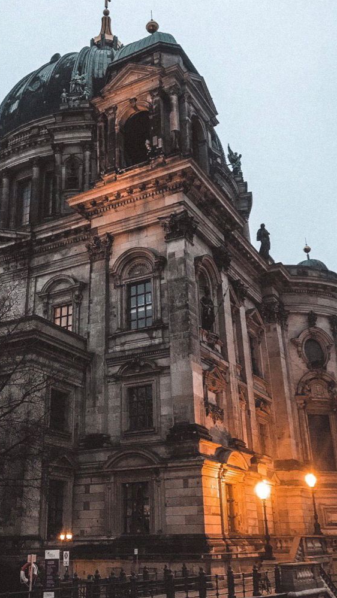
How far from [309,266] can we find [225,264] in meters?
16.3

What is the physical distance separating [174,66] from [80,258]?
12264 mm

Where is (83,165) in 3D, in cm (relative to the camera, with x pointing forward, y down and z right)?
(4776, -1042, -661)

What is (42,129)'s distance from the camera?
50.0 m

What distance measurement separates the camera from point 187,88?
36.0 m

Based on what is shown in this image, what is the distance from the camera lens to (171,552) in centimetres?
2551

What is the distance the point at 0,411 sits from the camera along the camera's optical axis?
92.0ft

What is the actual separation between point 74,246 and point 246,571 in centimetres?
1914

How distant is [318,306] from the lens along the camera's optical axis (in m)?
45.9

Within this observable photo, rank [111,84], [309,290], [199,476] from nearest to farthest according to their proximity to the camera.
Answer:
1. [199,476]
2. [111,84]
3. [309,290]

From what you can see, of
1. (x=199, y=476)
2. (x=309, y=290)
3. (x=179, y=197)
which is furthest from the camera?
(x=309, y=290)

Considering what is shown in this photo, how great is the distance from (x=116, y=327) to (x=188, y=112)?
13578 millimetres

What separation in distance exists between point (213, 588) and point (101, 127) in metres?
26.7

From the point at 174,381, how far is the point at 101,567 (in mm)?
8508

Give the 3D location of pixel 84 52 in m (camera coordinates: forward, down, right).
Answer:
(58.52, -23.66, -8.09)

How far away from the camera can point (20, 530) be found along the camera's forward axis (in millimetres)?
25279

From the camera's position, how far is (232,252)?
3777 centimetres

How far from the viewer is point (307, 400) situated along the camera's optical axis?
42.4 metres

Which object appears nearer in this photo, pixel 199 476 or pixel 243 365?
pixel 199 476

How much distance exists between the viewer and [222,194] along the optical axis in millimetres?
34644

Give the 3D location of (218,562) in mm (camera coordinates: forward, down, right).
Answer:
(25444, 10743, 2043)

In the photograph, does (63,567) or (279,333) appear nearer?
(63,567)

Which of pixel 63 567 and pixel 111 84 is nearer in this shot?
pixel 63 567
